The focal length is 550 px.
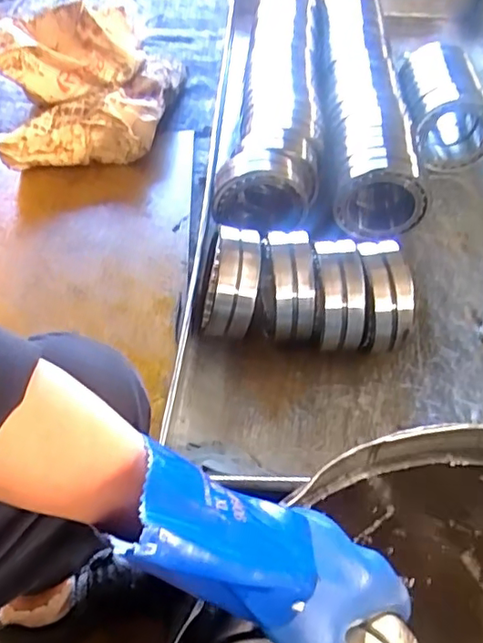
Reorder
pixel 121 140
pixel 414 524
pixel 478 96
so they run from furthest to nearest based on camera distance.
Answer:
pixel 121 140
pixel 478 96
pixel 414 524

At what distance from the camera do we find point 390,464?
0.534 m

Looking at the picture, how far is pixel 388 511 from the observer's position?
0.514m

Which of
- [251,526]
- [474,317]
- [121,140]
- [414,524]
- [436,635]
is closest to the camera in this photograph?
[251,526]

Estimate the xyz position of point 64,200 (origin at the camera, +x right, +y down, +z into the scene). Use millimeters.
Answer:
(-418, -285, 1283)

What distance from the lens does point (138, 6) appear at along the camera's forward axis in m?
1.937

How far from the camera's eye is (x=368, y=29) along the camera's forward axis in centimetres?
119.2

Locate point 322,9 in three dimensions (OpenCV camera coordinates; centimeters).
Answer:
(19.5, -75.4, 129.8)

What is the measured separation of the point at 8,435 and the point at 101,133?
1.093m

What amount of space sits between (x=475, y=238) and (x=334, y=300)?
14.48 inches

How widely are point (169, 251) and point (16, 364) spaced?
0.815 metres

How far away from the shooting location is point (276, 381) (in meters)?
0.819

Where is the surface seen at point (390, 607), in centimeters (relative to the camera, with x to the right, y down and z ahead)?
(10.2, 19.6, 39.6)

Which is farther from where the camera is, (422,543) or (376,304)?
(376,304)

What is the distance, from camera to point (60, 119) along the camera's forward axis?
1315 millimetres

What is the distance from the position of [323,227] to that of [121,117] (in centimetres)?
64.5

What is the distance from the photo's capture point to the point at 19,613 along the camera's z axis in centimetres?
61.3

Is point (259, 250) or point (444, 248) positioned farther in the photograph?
point (444, 248)

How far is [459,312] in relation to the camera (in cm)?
87.3

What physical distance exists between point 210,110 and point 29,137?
524mm

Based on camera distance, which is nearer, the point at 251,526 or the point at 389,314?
the point at 251,526

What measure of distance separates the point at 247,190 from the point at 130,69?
747mm

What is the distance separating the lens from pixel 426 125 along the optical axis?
104.1 centimetres
